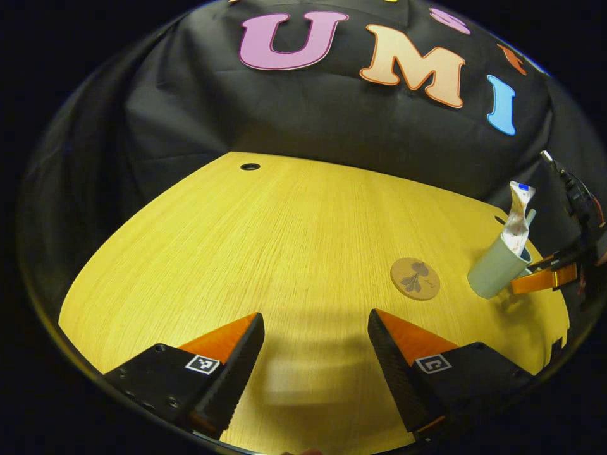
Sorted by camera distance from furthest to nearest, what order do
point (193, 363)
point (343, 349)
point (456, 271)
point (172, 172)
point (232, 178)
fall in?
point (172, 172) > point (232, 178) > point (456, 271) > point (343, 349) > point (193, 363)

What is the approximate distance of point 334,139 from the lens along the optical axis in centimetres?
53.0

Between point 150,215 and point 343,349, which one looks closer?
point 343,349

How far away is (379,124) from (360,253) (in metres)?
0.445

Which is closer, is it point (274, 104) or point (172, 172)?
point (274, 104)

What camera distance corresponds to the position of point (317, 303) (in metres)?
0.212

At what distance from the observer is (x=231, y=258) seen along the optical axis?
25.2 centimetres

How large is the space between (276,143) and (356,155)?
241 mm

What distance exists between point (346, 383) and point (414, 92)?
0.717m

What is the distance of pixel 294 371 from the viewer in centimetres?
14.3

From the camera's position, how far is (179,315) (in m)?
0.171

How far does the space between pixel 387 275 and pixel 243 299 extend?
19.0 cm

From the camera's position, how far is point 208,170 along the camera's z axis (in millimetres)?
473

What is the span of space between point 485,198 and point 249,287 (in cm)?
88.2

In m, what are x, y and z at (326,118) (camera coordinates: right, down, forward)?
(0.058, -0.345, 0.486)

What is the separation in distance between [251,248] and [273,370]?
179mm

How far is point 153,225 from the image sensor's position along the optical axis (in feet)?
0.921

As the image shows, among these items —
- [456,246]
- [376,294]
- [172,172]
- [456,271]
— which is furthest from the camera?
[172,172]

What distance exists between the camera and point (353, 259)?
0.276 metres

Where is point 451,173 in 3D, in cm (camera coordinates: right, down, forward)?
(50.1, -21.6, 53.7)

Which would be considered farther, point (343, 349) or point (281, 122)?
point (281, 122)

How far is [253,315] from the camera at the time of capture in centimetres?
13.4

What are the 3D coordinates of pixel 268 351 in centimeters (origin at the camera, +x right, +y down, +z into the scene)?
(-3.6, 13.4, 15.9)
